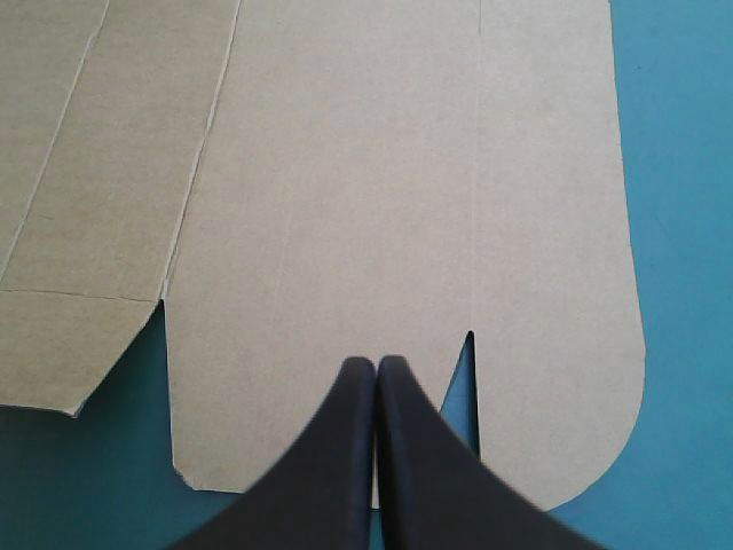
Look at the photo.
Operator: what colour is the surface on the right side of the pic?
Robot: Blue
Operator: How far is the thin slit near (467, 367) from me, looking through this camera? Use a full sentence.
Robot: Measured from the camera, the thin slit near (467, 367) is 33 cm away.
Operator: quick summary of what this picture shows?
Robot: A flattened piece of cut and creased cardboard lies on a blue surface, with dark gripper fingers at the bottom of the frame.
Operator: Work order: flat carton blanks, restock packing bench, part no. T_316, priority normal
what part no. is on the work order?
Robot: T_316
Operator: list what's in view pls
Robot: Flat brown cardboard, a blue surface and dark gripper fingers.
